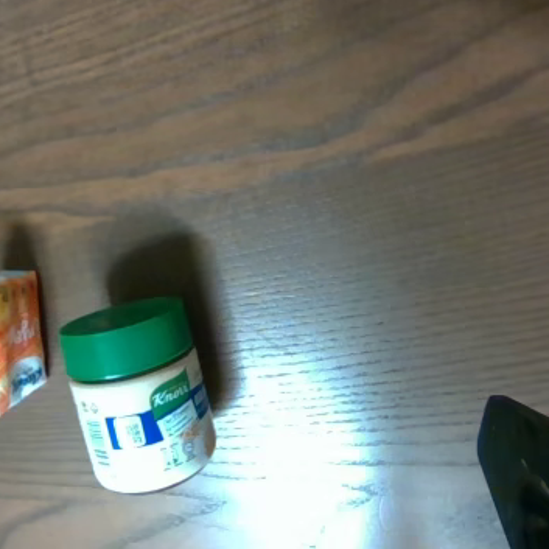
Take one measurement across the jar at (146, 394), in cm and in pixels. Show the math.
Physical size ≈ 6.1 cm
Endpoints: (78, 412), (202, 381)
Apparent size = √((202 − 78)² + (412 − 381)²) = 128 px
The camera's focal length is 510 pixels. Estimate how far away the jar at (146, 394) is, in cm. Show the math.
Distance = focal length × physical size ÷ apparent size = 510 × 6.1 ÷ 128 = 24.3 cm
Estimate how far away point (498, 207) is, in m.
0.23
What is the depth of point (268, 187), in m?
0.26
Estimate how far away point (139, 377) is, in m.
0.23
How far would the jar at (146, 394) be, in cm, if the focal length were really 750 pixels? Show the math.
Distance = focal length × physical size ÷ apparent size = 750 × 6.1 ÷ 128 = 35.7 cm
